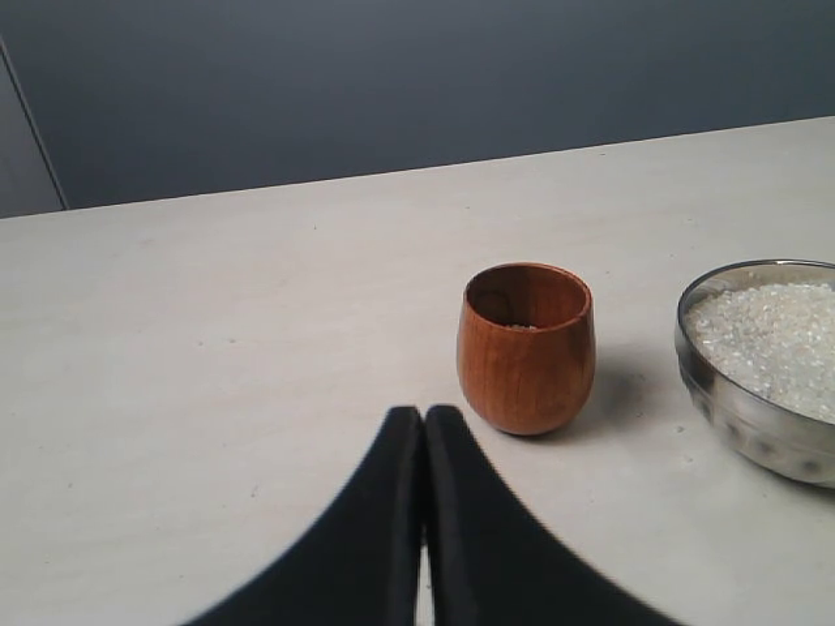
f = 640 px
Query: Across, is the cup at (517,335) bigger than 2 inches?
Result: yes
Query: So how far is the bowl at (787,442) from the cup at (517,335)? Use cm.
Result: 13 centimetres
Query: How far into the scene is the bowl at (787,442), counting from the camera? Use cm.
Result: 28 centimetres
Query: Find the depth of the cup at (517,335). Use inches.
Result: 12 inches
